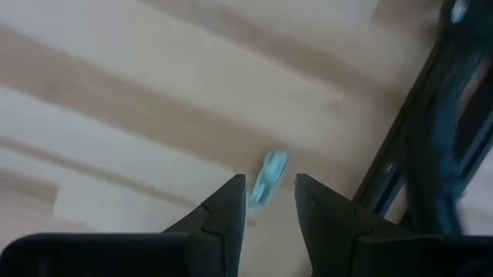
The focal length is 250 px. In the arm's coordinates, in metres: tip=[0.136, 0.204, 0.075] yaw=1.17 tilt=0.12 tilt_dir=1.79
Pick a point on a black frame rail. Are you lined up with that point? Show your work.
Black frame rail: at (431, 154)
Where the gripper would land: (249, 130)
Offset right in the image ≈ 0.127 m
Offset up in the image ≈ -0.012 m
Image right, in the arm's axes = (cos(yaw), sin(yaw)) = (cos(1.17), sin(1.17)) = (0.390, 0.921)
Image up, in the arm's axes = (-sin(yaw), cos(yaw)) = (-0.921, 0.390)
Move = offset right × image right + offset up × image up = 0.127 × (0.390, 0.921) + (-0.012) × (-0.921, 0.390) = (0.061, 0.112) m
New position = tip + move = (0.136, 0.204) + (0.061, 0.112) = (0.197, 0.316) m
Distance to move = √(0.061² + 0.112²) = 0.128 m
Lined up (within 0.02 m)? 0.128 ≥ 0.02, so no
